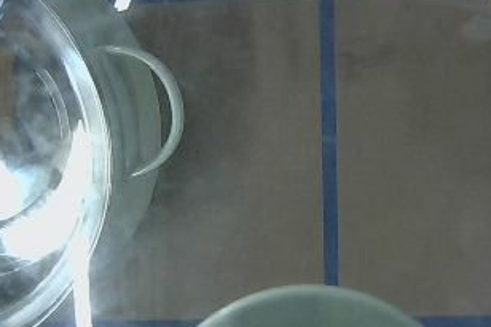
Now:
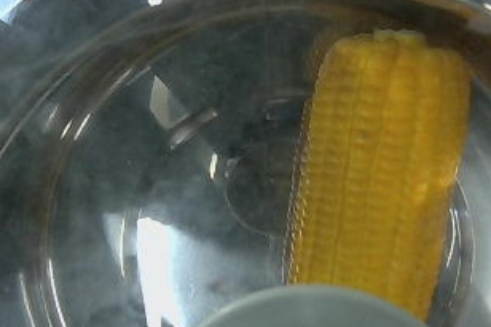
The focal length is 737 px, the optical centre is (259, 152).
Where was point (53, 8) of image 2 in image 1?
out of view
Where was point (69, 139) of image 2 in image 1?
out of view
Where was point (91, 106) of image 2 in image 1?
out of view
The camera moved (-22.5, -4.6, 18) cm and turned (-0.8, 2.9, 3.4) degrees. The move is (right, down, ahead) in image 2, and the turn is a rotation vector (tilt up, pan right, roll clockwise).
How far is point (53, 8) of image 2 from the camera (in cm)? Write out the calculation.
Match in image 1: out of view, so can't triangulate
Depth by eye: about 20.2 cm
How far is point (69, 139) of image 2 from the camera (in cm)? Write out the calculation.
Match in image 1: out of view, so can't triangulate
Depth by eye: about 25.0 cm
